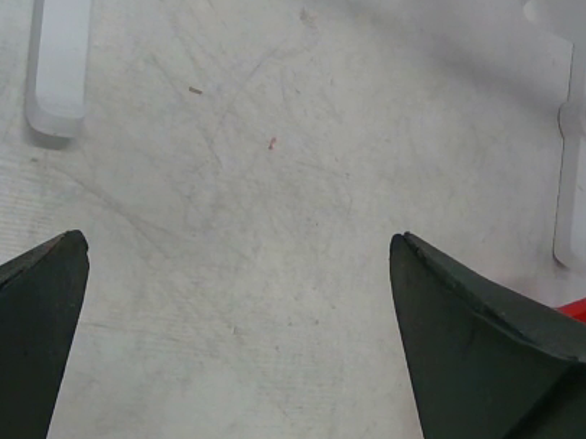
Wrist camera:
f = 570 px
excess range of the spot at 367,374 relative to the spot at 246,403: 6.4cm.
closer to viewer the spot at 46,84 vs the spot at 563,84: The spot at 46,84.
nearer the camera, the spot at 176,7 or the spot at 335,62: The spot at 176,7.
depth of the spot at 341,57: 48.3cm.
